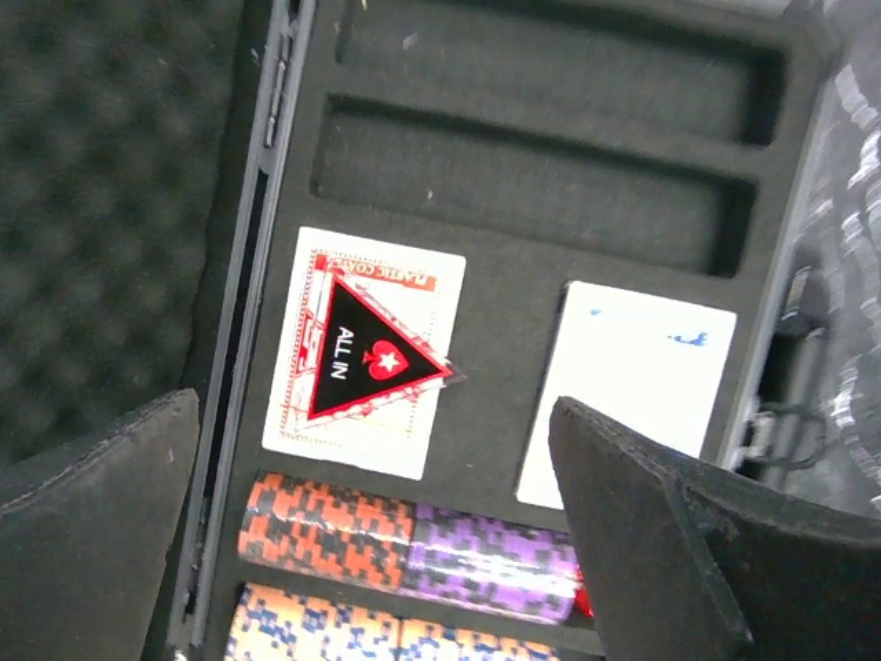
<question>the depth at the triangle? Roughly is fine.</question>
<answer>23 cm</answer>
